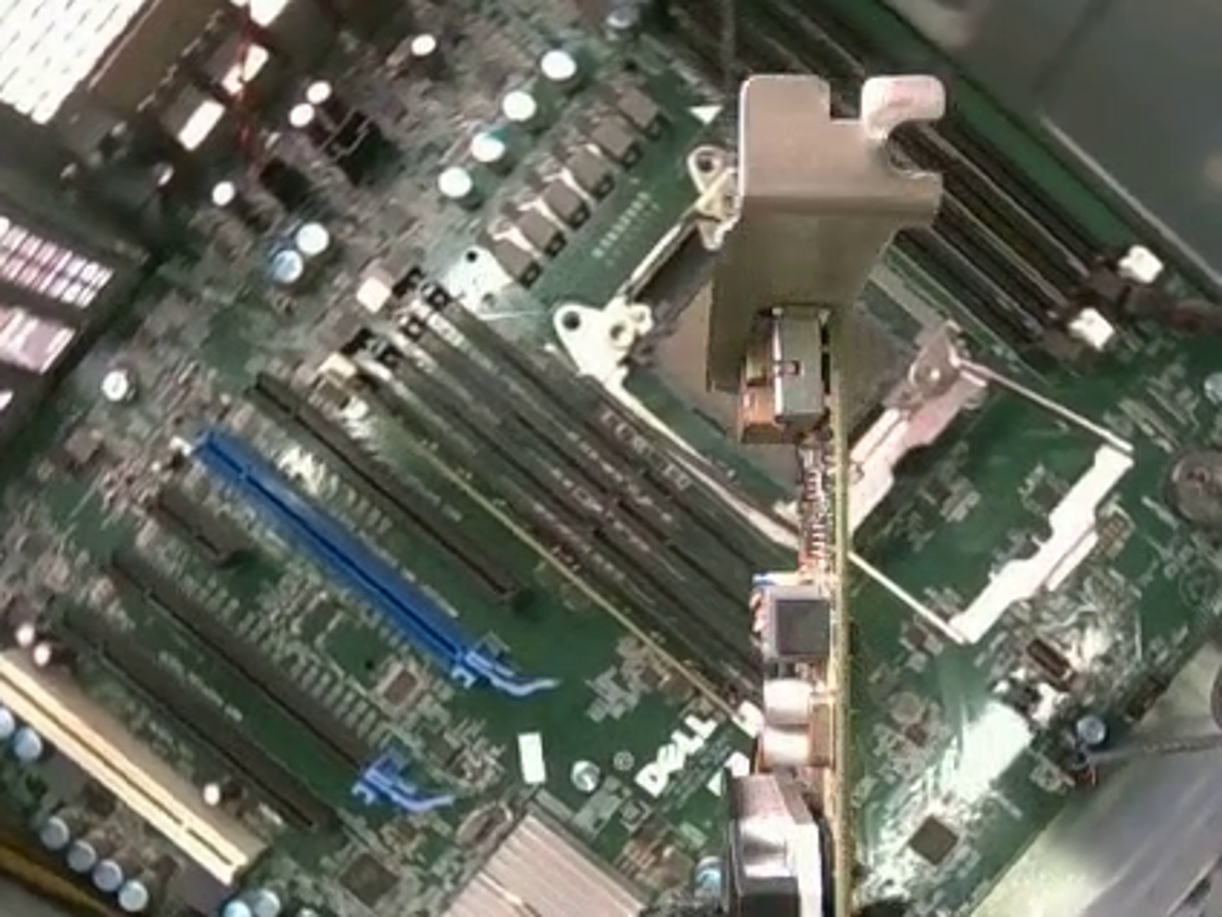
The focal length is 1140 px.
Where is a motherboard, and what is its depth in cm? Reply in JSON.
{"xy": [338, 618], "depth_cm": 31.1}
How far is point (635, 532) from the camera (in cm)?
31.0
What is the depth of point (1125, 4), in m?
0.242
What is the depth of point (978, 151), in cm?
30.3
